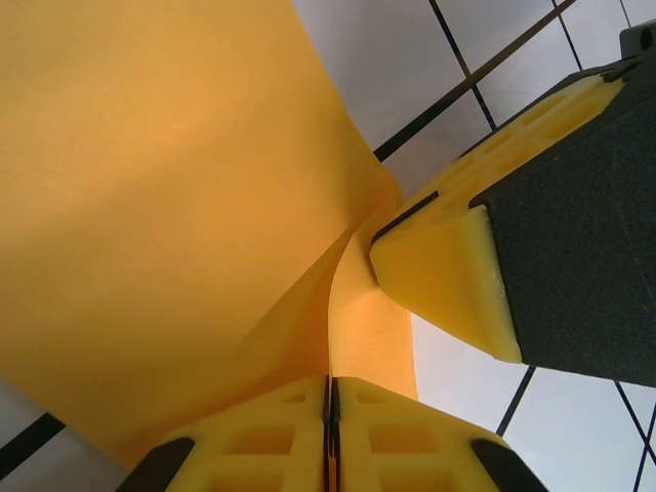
[request] Which is farther from the spot the photo was taken from, the spot at x=378, y=221 or the spot at x=58, y=21?
[reply] the spot at x=378, y=221
[request] For this image, determine the depth of the spot at x=587, y=467. A rough figure will do. Write numbers in words.
[reply] one hundred sixty-seven millimetres
[request] is the spot at x=166, y=90 more distant from the lens than the spot at x=542, y=451
Answer yes or no.
[reply] no
[request] At what distance from the camera does the spot at x=146, y=146 appear? A rough figure will do. Write numbers in words.
[reply] eighty-three millimetres
[request] Distance between the spot at x=587, y=467 and the spot at x=58, y=21 please
A rough figure will do. Write numbers in words.
[reply] two hundred twenty-eight millimetres
[request] From the camera's point of view, is the spot at x=40, y=74 more than 30 millimetres away? Answer yes or no.
[reply] yes
[request] Measure the straight-line distance from the spot at x=542, y=451 to the spot at x=378, y=221. A rough figure will do. Write numbers in words.
[reply] one hundred twelve millimetres
[request] Estimate how far the spot at x=146, y=146 lies from the spot at x=166, y=90 in the physical scene. A rough figure will do. Write numbers in words.
[reply] fourteen millimetres
